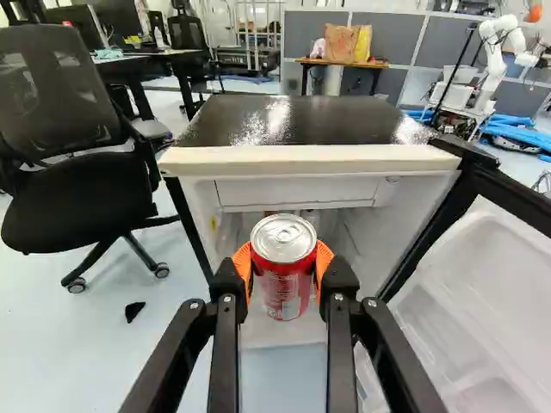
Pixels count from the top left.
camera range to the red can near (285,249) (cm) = 16
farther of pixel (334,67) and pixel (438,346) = pixel (334,67)
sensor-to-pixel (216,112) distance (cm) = 43
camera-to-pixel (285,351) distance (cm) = 81
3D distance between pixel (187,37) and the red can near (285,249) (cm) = 288
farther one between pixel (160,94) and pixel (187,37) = pixel (160,94)
